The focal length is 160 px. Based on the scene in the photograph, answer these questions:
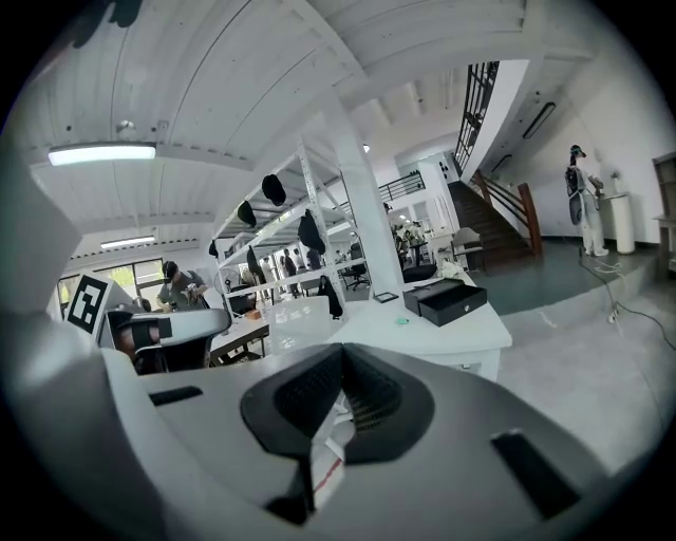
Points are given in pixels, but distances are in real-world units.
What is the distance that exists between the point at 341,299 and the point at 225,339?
1.128 metres

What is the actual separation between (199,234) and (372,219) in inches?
198.50

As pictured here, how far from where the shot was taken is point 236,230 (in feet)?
6.160

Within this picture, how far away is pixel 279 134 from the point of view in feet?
5.268

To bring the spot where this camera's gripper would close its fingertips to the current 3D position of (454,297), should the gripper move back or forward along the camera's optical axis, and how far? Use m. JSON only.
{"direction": "forward", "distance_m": 0.466}

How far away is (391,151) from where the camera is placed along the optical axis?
5068 millimetres

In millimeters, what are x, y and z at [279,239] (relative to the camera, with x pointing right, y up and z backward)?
(-650, 277, -1561)

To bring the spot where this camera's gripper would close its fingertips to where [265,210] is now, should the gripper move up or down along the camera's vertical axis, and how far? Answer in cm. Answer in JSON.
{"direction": "up", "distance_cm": 69.8}

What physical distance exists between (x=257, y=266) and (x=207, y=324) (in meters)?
1.333

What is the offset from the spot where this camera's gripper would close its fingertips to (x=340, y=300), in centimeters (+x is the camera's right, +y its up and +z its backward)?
(-0.4, -15.3, -82.6)

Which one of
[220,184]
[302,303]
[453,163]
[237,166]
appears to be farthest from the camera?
[453,163]

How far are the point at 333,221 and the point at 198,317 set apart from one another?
1460mm

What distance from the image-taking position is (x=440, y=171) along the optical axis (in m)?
2.391

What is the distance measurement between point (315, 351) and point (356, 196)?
4.315 ft

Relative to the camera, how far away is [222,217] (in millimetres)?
2952

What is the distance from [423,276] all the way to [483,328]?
114.9 cm

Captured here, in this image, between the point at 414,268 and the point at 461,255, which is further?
the point at 461,255

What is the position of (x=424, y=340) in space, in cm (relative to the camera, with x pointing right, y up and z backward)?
(24.6, -22.5, -42.2)

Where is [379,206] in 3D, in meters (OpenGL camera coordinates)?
(0.299, 0.478, -1.212)

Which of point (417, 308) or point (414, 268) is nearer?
point (417, 308)

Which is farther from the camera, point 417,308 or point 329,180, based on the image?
point 329,180

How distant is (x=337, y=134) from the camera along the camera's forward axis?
3.964 ft

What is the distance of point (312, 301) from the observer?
89.7cm

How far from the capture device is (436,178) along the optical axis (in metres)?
2.492

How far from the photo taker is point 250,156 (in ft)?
6.202

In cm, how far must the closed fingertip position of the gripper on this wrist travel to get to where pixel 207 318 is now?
12.9

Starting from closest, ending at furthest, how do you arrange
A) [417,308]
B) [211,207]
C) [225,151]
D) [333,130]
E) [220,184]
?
[417,308], [333,130], [225,151], [220,184], [211,207]
